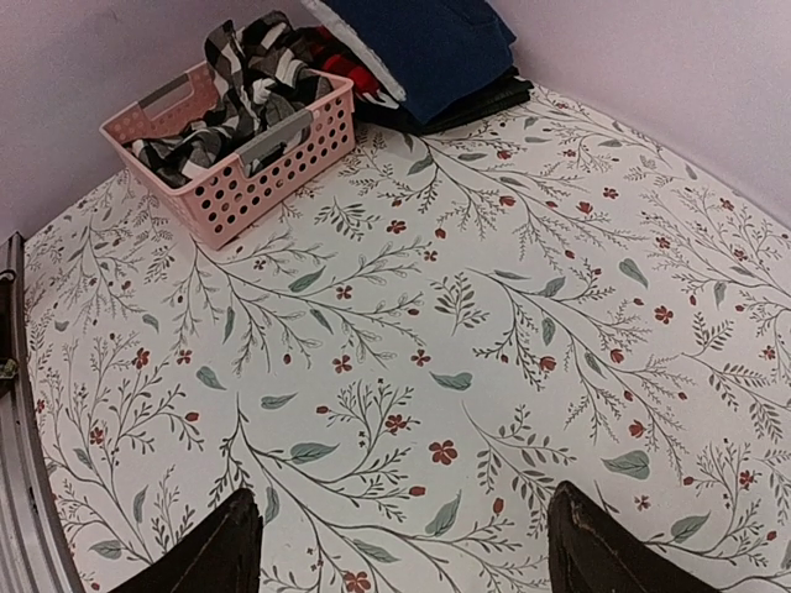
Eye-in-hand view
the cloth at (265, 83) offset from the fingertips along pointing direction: 0.362 m.
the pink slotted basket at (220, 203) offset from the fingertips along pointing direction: 0.281 m.
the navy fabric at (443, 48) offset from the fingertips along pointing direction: 0.387 m.
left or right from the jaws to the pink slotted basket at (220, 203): Left.
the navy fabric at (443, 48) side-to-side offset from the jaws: Right 0.047 m.
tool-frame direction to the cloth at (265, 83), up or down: Up.
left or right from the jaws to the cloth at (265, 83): Left.
